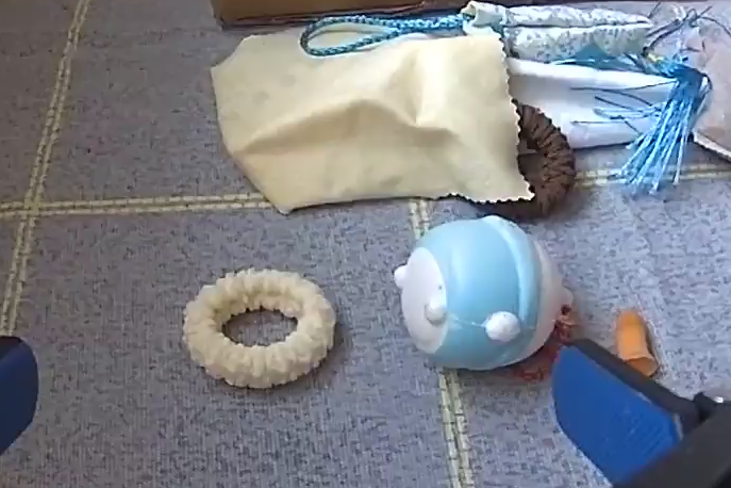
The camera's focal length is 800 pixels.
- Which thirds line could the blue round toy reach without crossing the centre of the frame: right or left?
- right
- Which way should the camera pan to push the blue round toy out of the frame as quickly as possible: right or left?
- left
